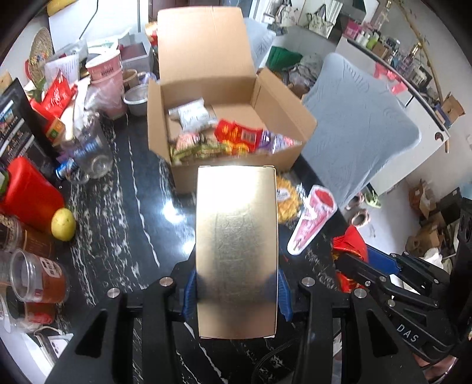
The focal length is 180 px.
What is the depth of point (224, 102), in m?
0.420
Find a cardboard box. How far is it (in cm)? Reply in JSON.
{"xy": [205, 60], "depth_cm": 32.0}
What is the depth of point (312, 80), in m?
1.462
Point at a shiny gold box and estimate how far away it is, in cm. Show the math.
Pixel: (236, 256)
Endpoints: (196, 252), (277, 252)
Span in the image = 277 - 196 = 81 px
Actual span: about 4.2 cm
Distance = focal length * actual span / span in the image = 180 * 4.2 / 81 = 9.3 cm
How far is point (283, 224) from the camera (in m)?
0.309
